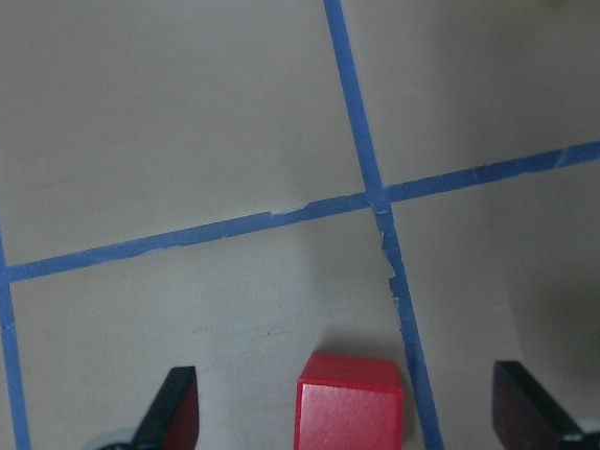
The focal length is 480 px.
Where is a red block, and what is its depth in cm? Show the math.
Position in the image: (348, 397)
Opposite edges: (297, 401), (401, 401)
Apparent size = 401 - 297 = 104 px
True size: about 4.8 cm
Distance from the camera = focal length * true size / apparent size = 480 * 4.8 / 104 = 22.2 cm
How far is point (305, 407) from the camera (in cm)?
22.4
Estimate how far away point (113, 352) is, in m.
0.289
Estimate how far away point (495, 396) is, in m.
0.144
